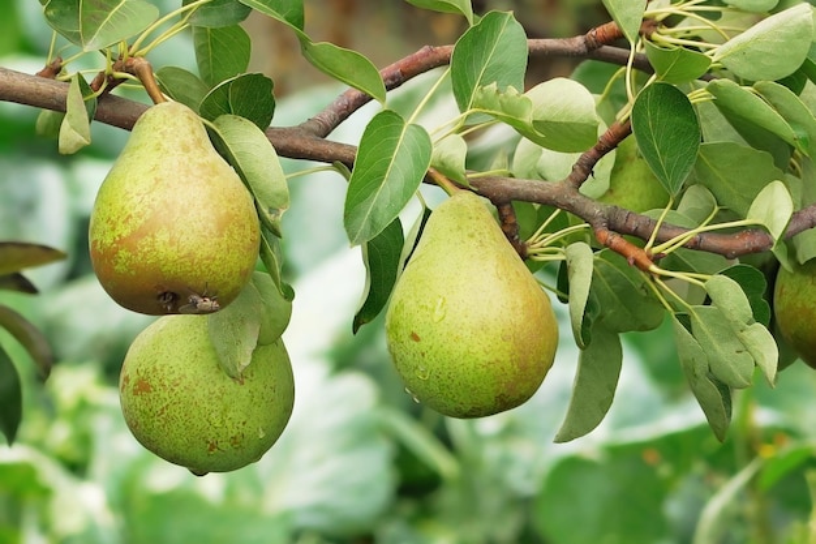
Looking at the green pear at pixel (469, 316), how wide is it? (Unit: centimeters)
7.0
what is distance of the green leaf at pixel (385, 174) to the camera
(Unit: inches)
29.7
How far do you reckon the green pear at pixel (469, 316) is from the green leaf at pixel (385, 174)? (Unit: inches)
2.7
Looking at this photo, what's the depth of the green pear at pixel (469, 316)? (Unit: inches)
30.1
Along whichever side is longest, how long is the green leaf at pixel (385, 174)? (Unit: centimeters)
5.5
